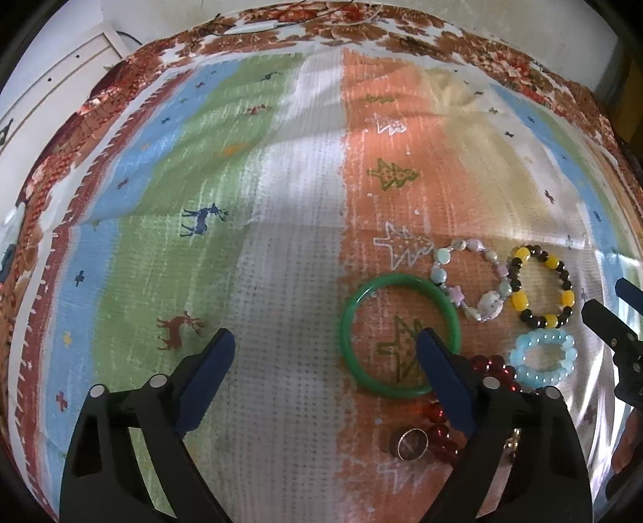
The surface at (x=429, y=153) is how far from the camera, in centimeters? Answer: 19.9 cm
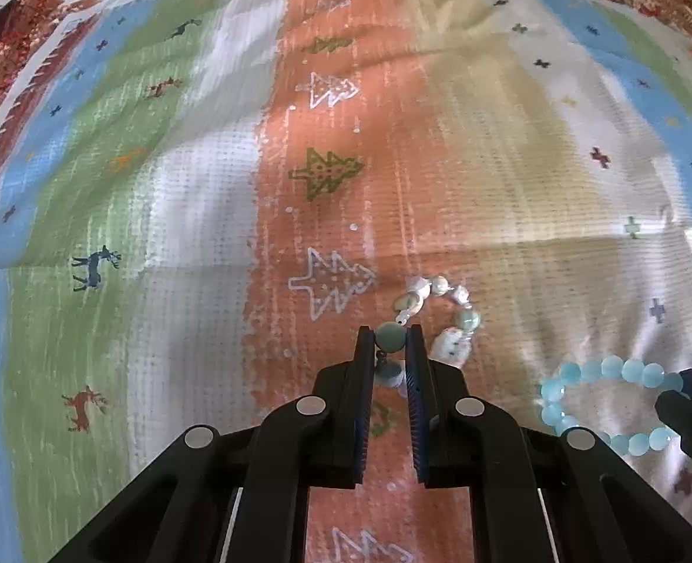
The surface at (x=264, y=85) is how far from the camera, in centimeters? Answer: 22.9 cm
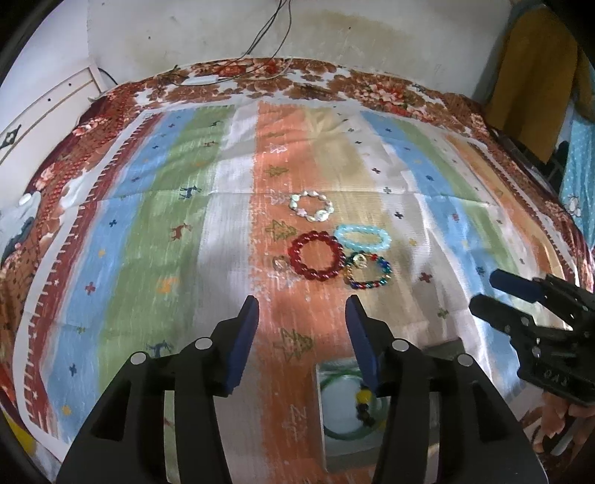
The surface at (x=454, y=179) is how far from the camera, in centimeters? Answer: 46.2 cm
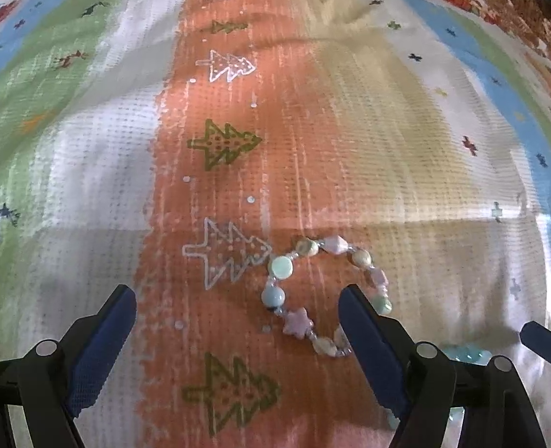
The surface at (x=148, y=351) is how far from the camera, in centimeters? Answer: 11.6 cm
